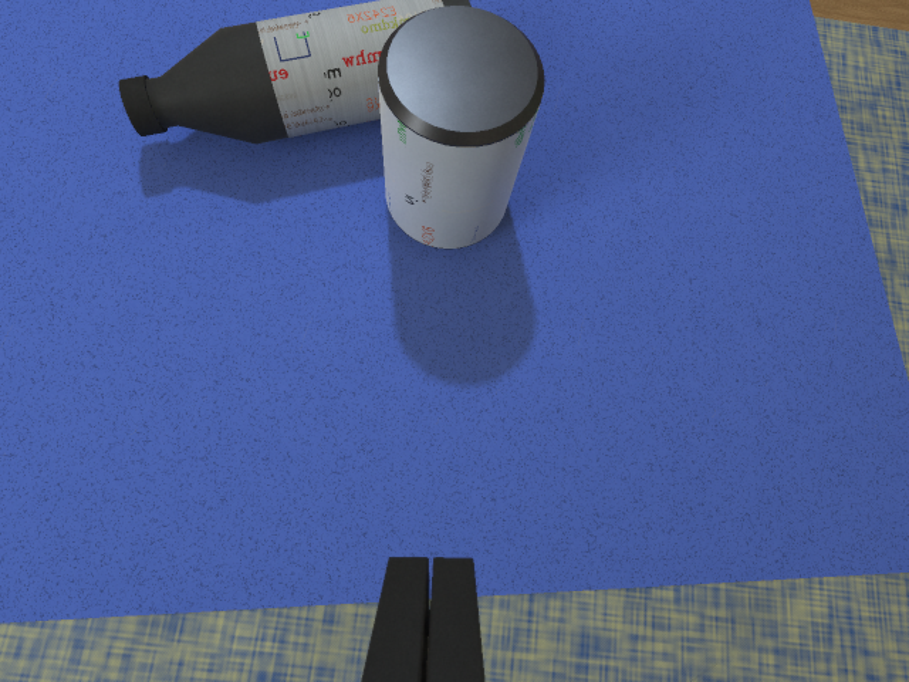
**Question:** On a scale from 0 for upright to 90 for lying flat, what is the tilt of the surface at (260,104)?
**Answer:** 31°

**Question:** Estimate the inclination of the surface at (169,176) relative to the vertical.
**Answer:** 90°

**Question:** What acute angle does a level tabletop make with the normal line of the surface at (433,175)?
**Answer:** 0°

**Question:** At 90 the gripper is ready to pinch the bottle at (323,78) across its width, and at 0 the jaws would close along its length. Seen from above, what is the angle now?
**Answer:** 17°

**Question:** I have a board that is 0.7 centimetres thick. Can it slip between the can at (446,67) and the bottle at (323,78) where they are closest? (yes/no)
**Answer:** yes

